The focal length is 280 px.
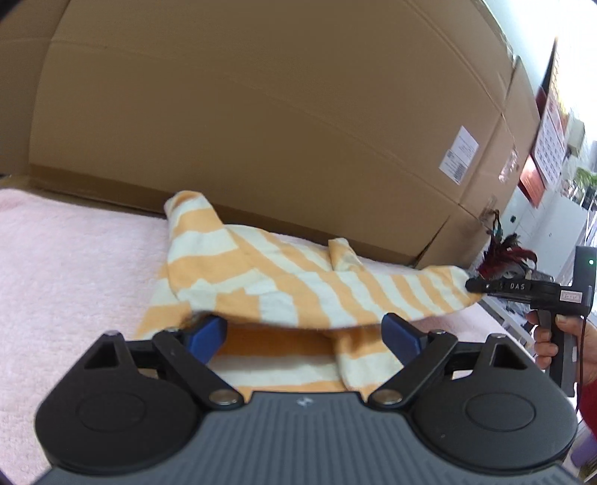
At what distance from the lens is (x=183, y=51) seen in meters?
0.21

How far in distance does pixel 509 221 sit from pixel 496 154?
410 millimetres

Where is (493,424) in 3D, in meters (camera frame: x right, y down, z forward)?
(0.042, 0.040, 0.043)

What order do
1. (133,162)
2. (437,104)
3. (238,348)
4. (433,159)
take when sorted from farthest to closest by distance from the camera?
(433,159) > (437,104) > (133,162) > (238,348)

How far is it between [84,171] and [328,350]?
0.32 meters

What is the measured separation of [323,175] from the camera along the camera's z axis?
14.05 inches

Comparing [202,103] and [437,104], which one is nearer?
[202,103]

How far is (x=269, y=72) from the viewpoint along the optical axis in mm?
255

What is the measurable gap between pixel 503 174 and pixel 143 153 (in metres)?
0.71

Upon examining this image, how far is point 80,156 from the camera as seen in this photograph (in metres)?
0.22

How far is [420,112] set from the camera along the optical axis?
34.6cm

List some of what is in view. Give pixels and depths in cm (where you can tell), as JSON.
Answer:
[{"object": "orange-and-cream striped garment", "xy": [269, 276]}, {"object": "pink towel", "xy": [74, 269], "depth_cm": 15.4}, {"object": "tall cardboard box", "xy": [261, 131], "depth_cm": 29.3}]

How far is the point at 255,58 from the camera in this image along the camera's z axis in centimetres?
24.1

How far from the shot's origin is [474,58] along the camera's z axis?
12.65 inches

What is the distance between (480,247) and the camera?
2.226 feet

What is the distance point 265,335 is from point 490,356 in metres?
0.15

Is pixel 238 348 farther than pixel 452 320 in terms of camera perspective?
No

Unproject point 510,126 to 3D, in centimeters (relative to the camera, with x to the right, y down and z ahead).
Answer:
(45.1, -27.1, 45.2)
